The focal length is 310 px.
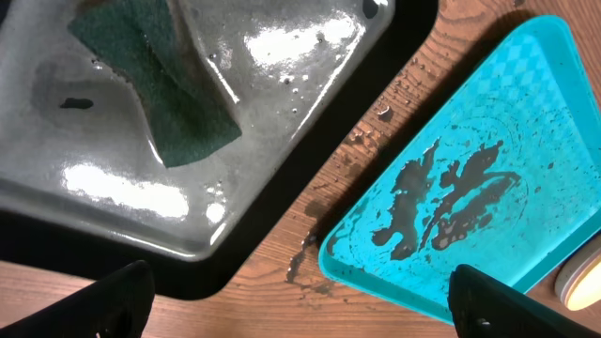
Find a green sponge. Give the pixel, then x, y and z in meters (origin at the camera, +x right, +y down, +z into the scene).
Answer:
(154, 80), at (-0.076, -0.046, 0.157)

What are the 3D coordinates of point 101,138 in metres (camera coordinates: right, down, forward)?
(-0.124, -0.019, 0.188)

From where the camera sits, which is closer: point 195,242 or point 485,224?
point 195,242

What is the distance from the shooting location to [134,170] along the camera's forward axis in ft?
0.67

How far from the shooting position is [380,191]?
0.950 ft

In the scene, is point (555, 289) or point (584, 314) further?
point (584, 314)

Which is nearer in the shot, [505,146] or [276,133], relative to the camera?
[276,133]

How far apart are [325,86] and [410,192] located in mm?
150

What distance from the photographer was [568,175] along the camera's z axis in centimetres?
37.7

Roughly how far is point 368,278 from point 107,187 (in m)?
0.27

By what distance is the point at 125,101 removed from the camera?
18.2cm

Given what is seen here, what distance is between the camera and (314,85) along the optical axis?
215mm

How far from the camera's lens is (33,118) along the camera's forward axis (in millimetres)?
172

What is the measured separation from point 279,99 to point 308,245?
0.501ft

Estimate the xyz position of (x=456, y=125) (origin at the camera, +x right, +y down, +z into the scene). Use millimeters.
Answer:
(142, -41, 278)

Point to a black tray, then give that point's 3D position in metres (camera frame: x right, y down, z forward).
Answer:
(281,56), at (-0.013, -0.074, 0.199)

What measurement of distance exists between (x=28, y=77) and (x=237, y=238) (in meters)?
0.16

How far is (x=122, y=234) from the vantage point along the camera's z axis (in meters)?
0.22

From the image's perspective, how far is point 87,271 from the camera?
7.68 inches
